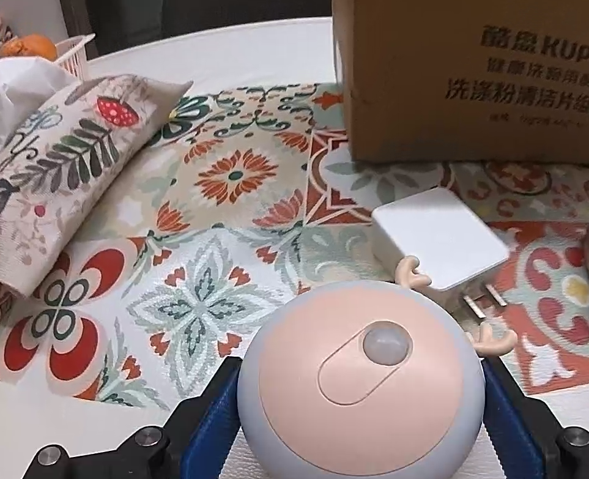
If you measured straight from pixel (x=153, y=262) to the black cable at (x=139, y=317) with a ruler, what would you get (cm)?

no black cable visible

Give a pixel on a round pink-and-grey night light, and its distance along the optical axis in cm.

(x=360, y=394), 7.9 centimeters

Is there a white charger in view? (Y/N)

Y

